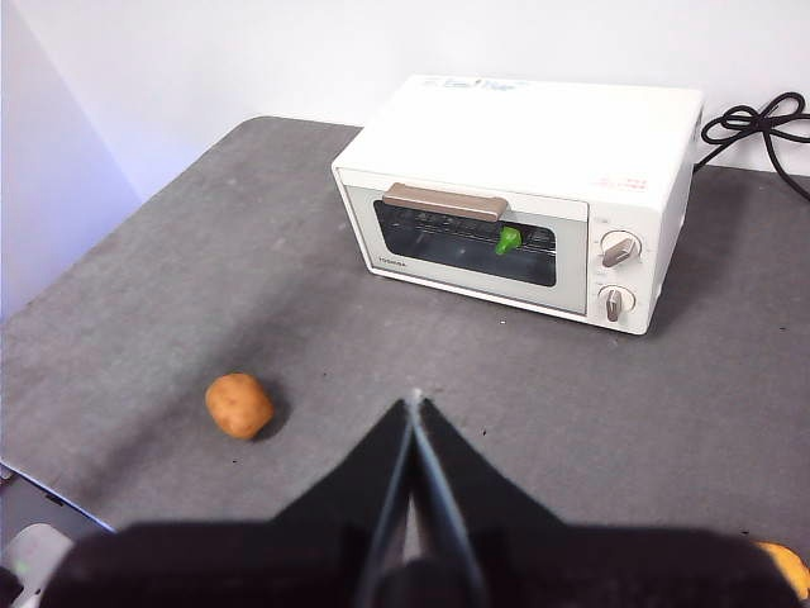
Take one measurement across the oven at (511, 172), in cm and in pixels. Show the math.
True size ≈ 26.5 cm
Edges: (490, 300), (527, 82)
Apparent size = √((527 - 490)² + (300 - 82)²) = 221 px
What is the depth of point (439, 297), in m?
0.76
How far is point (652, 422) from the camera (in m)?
0.58
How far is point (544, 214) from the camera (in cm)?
56.3
